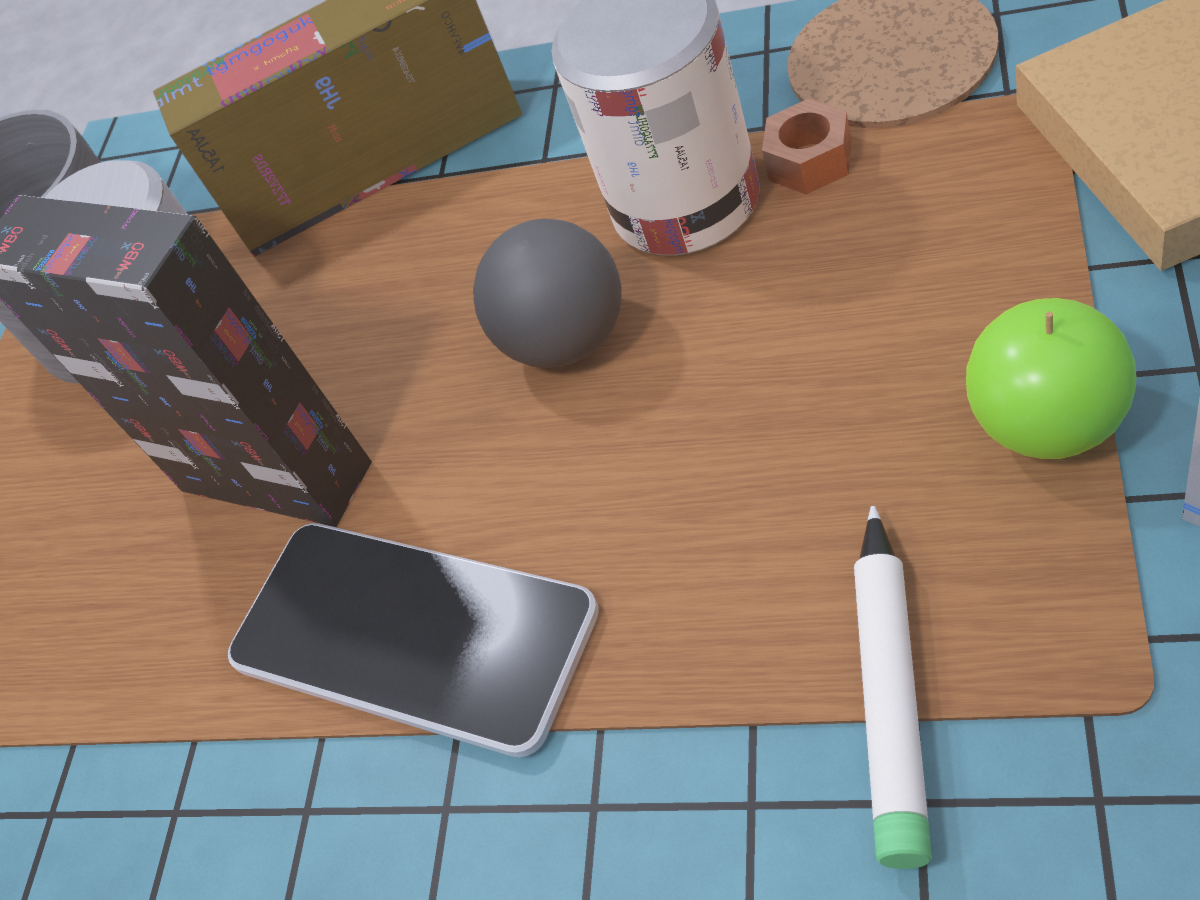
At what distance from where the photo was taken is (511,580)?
1.810 feet

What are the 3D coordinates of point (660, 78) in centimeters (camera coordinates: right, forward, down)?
(2.5, 55.5, -15.4)

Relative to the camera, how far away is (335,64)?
666 millimetres

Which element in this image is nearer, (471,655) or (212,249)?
(212,249)

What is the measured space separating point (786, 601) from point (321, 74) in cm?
35.5

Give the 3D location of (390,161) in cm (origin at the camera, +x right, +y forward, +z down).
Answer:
(-11.2, 71.9, -15.5)

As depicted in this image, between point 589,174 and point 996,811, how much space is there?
38.1 cm

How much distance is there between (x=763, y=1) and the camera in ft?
6.147

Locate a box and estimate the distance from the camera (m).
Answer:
(178, 354), 0.510 m

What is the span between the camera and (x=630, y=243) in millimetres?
647

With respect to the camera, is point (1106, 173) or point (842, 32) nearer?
point (1106, 173)

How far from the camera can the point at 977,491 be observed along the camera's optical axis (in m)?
0.527

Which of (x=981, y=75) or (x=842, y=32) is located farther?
(x=842, y=32)

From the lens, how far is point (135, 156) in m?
0.814

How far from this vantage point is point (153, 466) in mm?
656

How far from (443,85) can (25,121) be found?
0.686 ft

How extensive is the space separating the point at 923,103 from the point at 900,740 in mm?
333

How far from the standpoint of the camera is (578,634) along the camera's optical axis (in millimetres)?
529
